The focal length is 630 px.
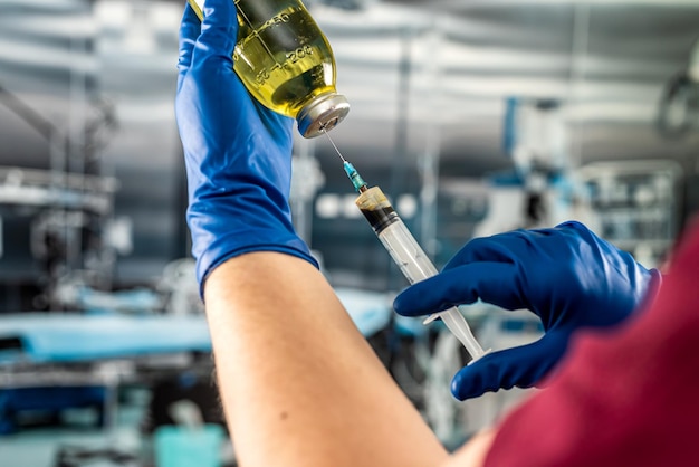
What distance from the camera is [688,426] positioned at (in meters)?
0.24

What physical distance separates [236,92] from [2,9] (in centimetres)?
302

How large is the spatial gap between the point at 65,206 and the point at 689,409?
3.45 meters

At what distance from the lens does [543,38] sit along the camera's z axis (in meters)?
4.12

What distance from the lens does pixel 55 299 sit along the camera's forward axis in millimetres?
3307

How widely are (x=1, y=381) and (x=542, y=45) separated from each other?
3.74 metres

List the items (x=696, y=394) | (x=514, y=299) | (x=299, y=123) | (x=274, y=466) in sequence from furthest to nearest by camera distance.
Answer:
(x=299, y=123) → (x=514, y=299) → (x=274, y=466) → (x=696, y=394)

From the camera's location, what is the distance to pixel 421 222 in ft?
13.2

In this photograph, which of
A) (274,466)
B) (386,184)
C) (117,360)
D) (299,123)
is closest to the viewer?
(274,466)

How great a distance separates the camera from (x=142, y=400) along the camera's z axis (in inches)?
138

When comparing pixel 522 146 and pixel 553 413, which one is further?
pixel 522 146

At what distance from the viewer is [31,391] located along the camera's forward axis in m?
3.25

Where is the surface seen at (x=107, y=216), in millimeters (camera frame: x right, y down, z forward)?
(-1296, -93, 3371)

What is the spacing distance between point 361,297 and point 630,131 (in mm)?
2074

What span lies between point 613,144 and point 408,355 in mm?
1927

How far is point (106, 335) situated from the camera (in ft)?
9.62

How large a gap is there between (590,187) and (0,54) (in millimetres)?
3495

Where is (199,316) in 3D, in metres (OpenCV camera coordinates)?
(-0.82, 0.46, 3.44)

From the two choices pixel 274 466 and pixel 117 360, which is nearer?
pixel 274 466

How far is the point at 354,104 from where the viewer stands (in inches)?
151

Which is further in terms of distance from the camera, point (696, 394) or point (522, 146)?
point (522, 146)

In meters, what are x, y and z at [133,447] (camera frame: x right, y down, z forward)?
(-1.10, 1.09, 3.20)

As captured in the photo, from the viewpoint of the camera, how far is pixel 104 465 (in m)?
2.95
